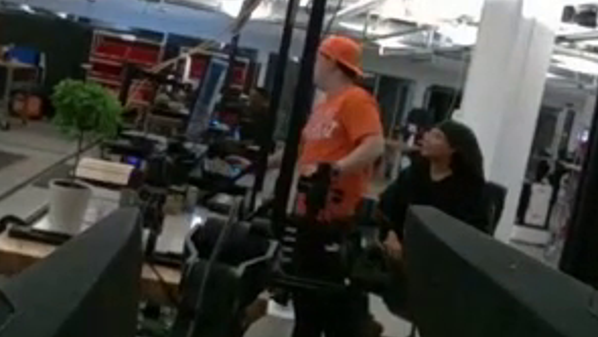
The camera sees point 203,11 at a depth of 5.73 m.
Of point 148,39 and point 552,321, nearest the camera position is point 552,321.
Comparing point 110,195 with point 576,216, the object at greater depth is point 110,195.
